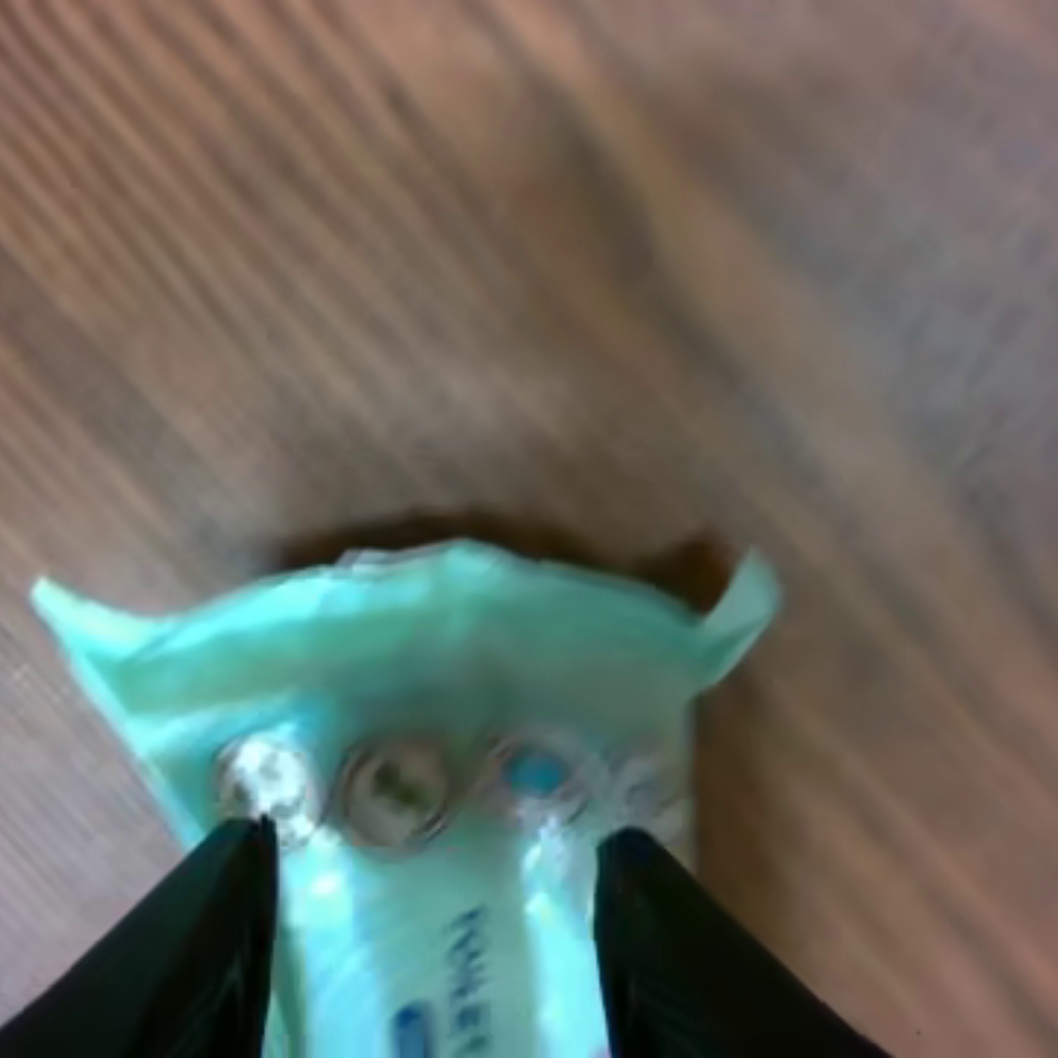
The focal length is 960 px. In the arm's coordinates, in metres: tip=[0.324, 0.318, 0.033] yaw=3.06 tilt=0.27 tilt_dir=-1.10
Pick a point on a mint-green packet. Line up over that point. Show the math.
Mint-green packet: pixel (424, 700)
Where the gripper would land: (454, 810)
Error right in the image ≈ -0.004 m
Error up in the image ≈ 0.012 m
Image right, in the arm's axes = (cos(yaw), sin(yaw)) = (cos(3.06), sin(3.06)) = (-0.997, 0.082)
Image up, in the arm's axes = (-sin(yaw), cos(yaw)) = (-0.082, -0.997)
Move = error right · image right + error up · image up = -0.004 · (-0.997, 0.082) + 0.012 · (-0.082, -0.997) = (0.003, -0.012) m
Target = tip + move = (0.324, 0.318) + (0.003, -0.012) = (0.327, 0.306) m
Distance to move = √(0.003² + (-0.012)²) = 0.012 m
Lined up already (within 0.02 m)? 0.012 < 0.02, so yes
